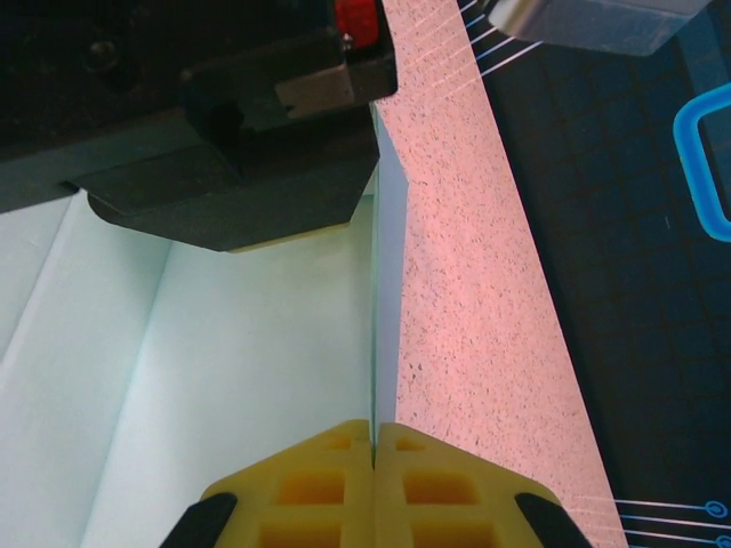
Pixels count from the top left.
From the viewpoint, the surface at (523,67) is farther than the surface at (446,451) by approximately 39 centimeters.
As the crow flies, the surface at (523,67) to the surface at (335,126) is 47 centimeters.
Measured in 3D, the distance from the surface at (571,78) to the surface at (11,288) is 48 centimeters.
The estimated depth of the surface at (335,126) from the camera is 7 centimeters.
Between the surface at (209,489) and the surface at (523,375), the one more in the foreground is the surface at (209,489).
